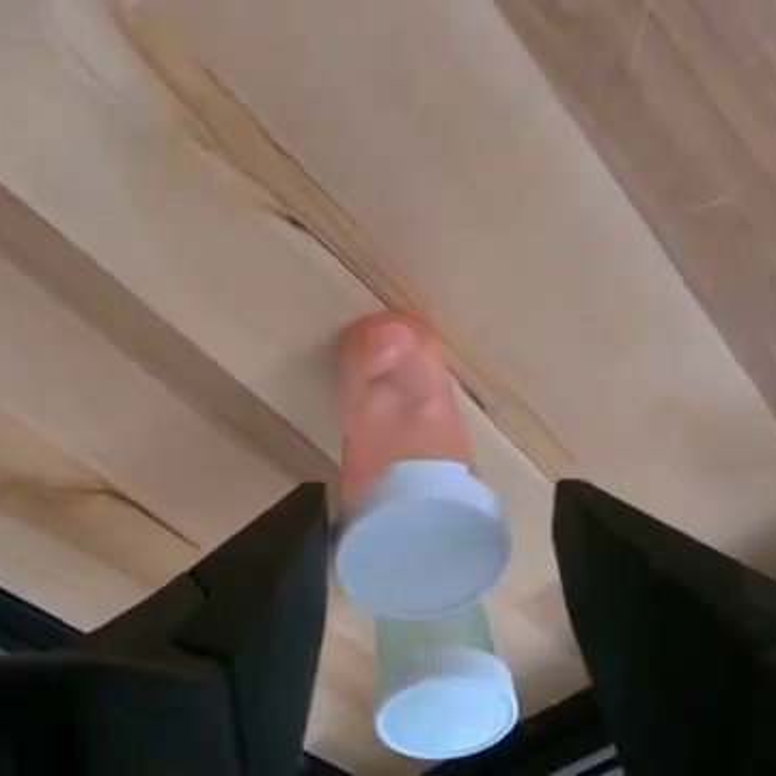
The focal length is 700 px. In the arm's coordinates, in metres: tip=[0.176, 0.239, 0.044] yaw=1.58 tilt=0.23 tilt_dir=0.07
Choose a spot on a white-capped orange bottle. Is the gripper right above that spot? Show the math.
White-capped orange bottle: pixel (417, 494)
Where the gripper would land: (454, 506)
Offset right in the picture ≈ -0.007 m
Offset up in the picture ≈ 0.008 m
Picture right, in the arm's axes = (cos(yaw), sin(yaw)) = (cos(1.58), sin(1.58)) = (-0.009, 1.000)
Picture up, in the arm's axes = (-sin(yaw), cos(yaw)) = (-1.000, -0.009)
Move = offset right · picture right + offset up · picture up = -0.007 · (-0.009, 1.000) + 0.008 · (-1.000, -0.009) = (-0.008, -0.007) m
Target = tip + move = (0.176, 0.239) + (-0.008, -0.007) = (0.168, 0.232) m
Distance to move = √((-0.008)² + (-0.007)²) = 0.011 m
Lined up (within 0.02 m)? 0.011 < 0.02, so yes
